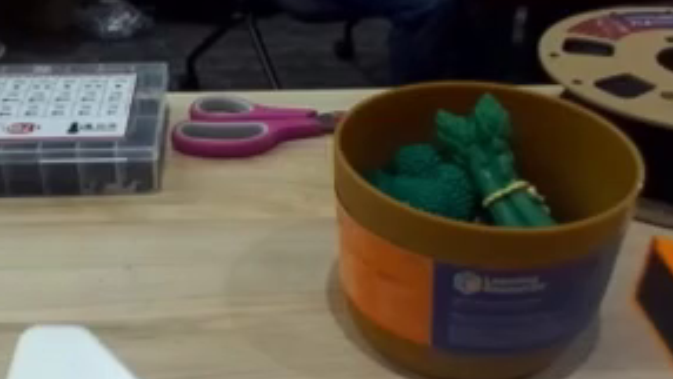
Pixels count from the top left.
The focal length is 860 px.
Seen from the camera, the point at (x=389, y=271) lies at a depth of 38.4 cm.
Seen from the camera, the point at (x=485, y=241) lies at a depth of 35.3 cm.
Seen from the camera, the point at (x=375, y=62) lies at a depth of 289.5 cm.
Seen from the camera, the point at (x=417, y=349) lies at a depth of 40.0 cm.
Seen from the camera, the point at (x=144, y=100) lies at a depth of 58.2 cm.
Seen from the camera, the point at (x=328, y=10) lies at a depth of 212.7 cm.
